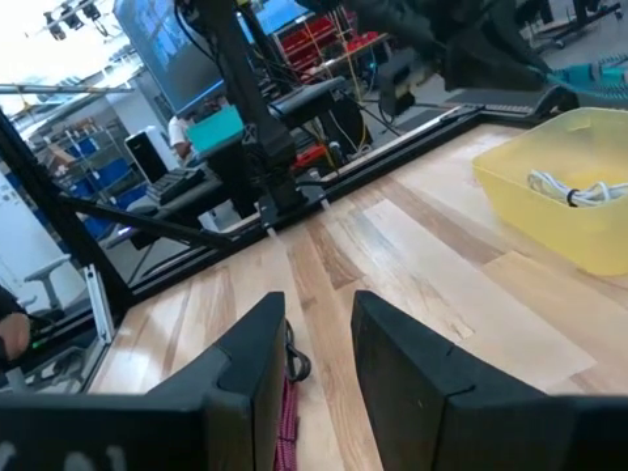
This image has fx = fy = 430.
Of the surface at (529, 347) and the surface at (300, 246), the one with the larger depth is the surface at (300, 246).
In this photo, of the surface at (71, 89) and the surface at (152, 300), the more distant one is the surface at (71, 89).
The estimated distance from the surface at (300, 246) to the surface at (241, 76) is 283 millimetres.
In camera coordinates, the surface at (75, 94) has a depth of 4079 millimetres.
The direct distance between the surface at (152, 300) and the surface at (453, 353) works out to 787 millimetres.
